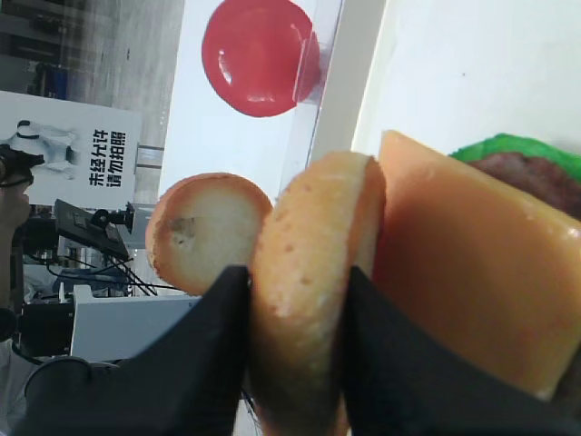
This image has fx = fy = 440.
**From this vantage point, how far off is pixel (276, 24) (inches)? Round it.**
Estimated at 11 in.

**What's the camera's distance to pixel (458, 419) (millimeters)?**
Close to 54 mm.

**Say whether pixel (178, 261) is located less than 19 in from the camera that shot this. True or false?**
true

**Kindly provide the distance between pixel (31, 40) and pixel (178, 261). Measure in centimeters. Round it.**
My estimate is 763 cm.

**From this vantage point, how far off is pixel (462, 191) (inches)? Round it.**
Close to 5 in.

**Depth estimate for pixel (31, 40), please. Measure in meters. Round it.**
Its depth is about 6.51 m.

